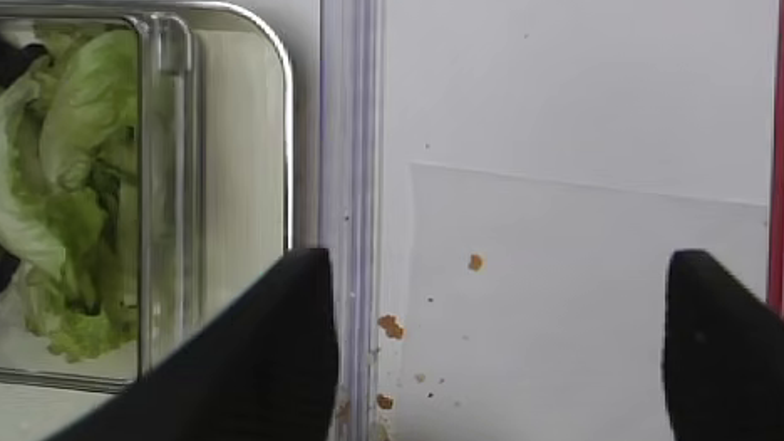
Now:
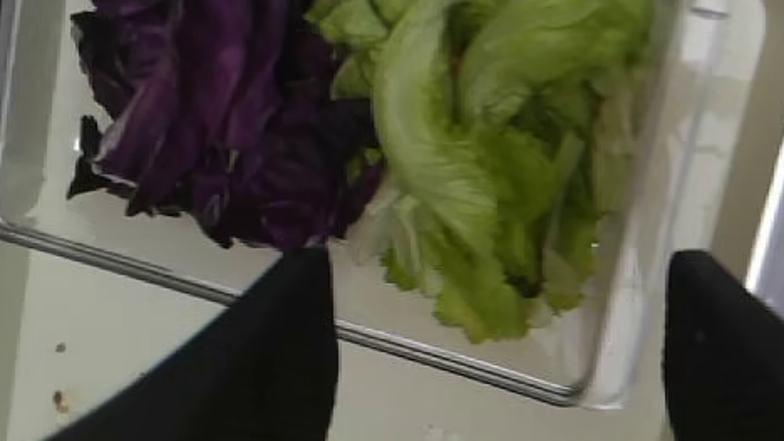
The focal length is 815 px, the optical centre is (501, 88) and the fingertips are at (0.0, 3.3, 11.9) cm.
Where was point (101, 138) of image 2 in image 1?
out of view
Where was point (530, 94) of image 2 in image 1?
[90, 159]
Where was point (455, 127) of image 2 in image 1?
[37, 196]
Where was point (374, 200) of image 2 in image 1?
[17, 270]
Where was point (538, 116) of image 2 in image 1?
[104, 175]
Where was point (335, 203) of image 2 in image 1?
out of view
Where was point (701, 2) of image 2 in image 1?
[159, 65]
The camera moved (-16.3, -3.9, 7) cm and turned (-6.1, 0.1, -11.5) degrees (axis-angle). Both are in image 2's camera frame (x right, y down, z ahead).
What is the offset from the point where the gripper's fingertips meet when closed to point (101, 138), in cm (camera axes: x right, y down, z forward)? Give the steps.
Match in image 1: out of view, so can't triangulate
Depth by eye ≈ 26.8 cm
Right of the camera ≈ -13.0 cm
Down from the camera ≈ 1.6 cm
Offset = (right, down, depth) − fingertips = (-13.0, 1.6, 26.8) − (0.0, 3.3, 11.9) = (-13.0, -1.7, 14.9) cm
Would the fingertips close on that exact spot? no
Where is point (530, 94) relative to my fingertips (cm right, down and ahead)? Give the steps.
Match in image 1: (90, 159)
Lens distortion: small
Corrected for the turn = (90, 159) rotated by (6.1, -0.1, 11.5) degrees = (90, -11)
Parallax in x = 90 − 530 = -440 px
Pixels from centre = 90 − 501 = -411 px
Depth = (focal length × move right − pixels from centre × move ahead) ÷ parallax = (815 × (-16.3) − (-411) × 7) ÷ (-440) = (-13284.5 − (-2877)) ÷ (-440) = -10407.5 ÷ (-440) = 23.7 cm
Right of the camera = (x − centre x) × depth ÷ focal length = (530 − 501) × 23.7 ÷ 815 = 0.8 cm
Down from the camera = (y − centre y) × depth ÷ focal length = (94 − 88) × 23.7 ÷ 815 = 0.2 cm
Offset = (right, down, depth) − fingertips = (0.8, 0.2, 23.7) − (0.0, 3.3, 11.9) = (0.8, -3.1, 11.8) cm
Would the fingertips close on that exact spot? no
